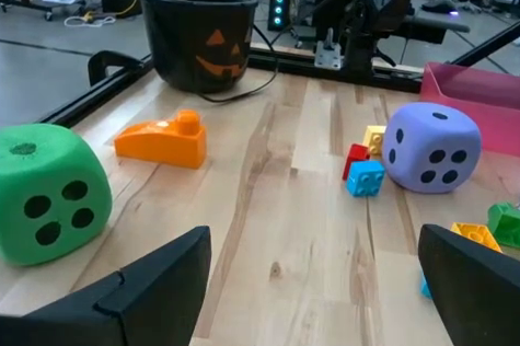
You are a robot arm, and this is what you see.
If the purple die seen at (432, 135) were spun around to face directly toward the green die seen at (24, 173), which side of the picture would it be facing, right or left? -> left
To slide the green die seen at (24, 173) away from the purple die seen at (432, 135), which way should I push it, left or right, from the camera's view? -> left
